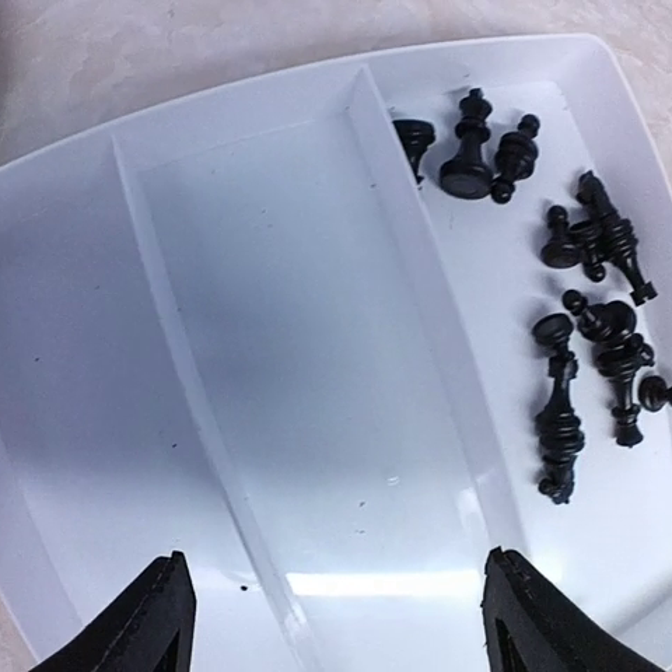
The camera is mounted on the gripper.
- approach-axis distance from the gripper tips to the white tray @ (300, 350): 0.084 m.
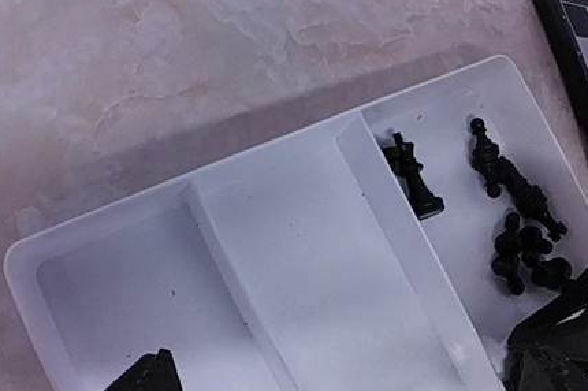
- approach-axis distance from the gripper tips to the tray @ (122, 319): 0.066 m.
